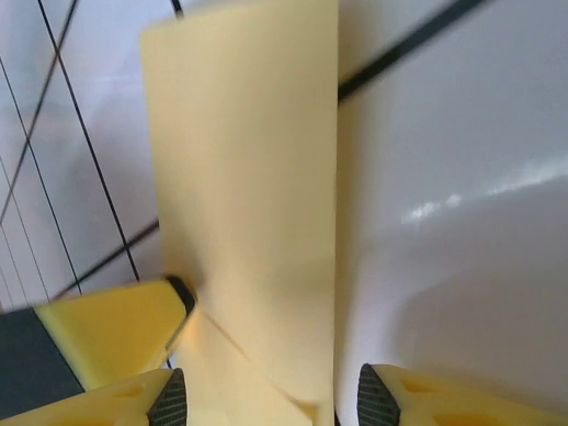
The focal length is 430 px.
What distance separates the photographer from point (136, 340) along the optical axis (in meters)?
0.12

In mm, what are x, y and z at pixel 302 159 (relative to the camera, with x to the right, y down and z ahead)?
(4, -12, 103)

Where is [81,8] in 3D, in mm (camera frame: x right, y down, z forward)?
(-83, -83, 174)

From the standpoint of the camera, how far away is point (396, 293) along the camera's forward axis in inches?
3.72

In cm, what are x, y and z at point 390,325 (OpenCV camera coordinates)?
(2.4, 2.5, 9.7)

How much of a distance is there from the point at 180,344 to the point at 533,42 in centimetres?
15.8

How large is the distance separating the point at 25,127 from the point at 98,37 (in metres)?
0.14

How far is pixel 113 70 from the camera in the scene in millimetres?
166

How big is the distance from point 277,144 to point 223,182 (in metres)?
0.03

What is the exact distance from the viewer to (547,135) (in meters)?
0.07

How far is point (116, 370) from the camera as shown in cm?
11.3

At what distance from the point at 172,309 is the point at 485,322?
90 mm

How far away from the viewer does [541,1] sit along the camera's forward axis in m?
0.07

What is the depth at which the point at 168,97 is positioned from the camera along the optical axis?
139 mm

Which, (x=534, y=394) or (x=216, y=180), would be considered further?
(x=216, y=180)

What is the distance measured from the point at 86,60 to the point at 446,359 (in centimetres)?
17.8

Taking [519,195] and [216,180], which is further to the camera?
[216,180]

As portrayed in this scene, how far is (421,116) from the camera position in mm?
82

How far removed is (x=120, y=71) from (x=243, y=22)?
0.255 feet

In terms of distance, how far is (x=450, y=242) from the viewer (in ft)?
0.27
